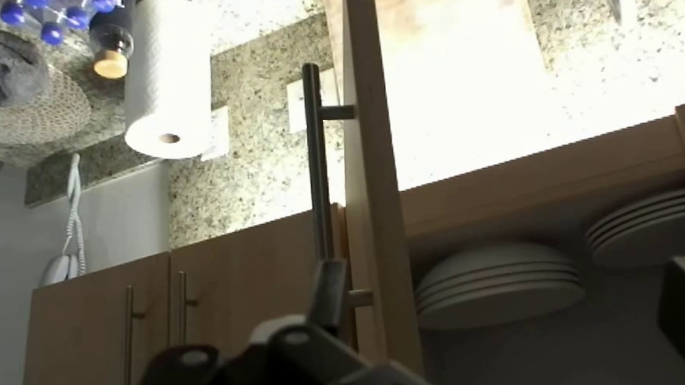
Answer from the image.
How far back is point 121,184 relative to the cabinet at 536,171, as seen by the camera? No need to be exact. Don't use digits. eight hundred thirty millimetres
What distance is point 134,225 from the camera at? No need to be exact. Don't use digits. one thousand three hundred ninety-eight millimetres
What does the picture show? An upside-down view of a kitchen, with a dark gripper at an open wooden cabinet door and stacked plates inside the cabinet.
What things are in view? Cabinets, plates, paper towel roll, speckled stone surfaces, corded phone, gripper
